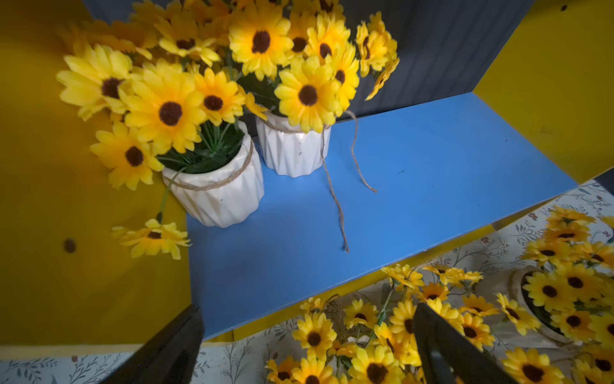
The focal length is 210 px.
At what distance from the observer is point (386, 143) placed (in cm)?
31.2

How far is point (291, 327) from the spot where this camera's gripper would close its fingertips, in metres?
0.255

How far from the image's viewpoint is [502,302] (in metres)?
0.213

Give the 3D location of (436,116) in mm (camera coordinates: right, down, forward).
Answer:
(211, -115, 348)

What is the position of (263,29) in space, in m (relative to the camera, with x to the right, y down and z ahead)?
(-0.026, -0.092, 0.130)

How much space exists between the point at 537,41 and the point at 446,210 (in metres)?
0.261

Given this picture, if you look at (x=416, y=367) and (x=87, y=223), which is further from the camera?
(x=416, y=367)

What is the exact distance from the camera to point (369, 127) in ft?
1.073

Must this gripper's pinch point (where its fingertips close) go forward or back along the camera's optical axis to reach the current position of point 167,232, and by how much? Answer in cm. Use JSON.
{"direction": "forward", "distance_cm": 2.7}

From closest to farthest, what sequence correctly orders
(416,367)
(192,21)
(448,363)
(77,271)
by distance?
(448,363) → (77,271) → (192,21) → (416,367)

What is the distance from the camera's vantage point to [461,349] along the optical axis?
68mm

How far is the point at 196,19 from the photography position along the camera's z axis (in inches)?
5.96

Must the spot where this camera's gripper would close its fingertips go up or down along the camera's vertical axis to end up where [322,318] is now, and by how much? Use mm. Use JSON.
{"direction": "down", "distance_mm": 49}

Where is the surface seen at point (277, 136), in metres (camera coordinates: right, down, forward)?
(-0.031, -0.055, 0.226)

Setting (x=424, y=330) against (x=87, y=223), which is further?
(x=87, y=223)

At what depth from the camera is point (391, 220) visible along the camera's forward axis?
0.250 meters

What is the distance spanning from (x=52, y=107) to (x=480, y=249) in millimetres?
535

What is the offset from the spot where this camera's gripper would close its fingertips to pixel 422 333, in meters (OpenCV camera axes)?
(0.047, 0.003, -0.008)

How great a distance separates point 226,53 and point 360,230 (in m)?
0.198

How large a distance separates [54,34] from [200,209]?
133 millimetres

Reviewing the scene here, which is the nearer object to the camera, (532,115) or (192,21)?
(192,21)

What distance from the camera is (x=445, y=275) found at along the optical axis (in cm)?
23.6

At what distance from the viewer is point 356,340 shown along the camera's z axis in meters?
0.216

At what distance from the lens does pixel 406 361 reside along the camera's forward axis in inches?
7.55

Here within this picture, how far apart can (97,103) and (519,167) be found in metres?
0.447

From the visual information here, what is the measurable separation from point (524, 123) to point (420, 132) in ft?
0.529

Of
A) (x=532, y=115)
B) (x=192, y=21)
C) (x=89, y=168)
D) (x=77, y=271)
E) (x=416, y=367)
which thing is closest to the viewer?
(x=77, y=271)
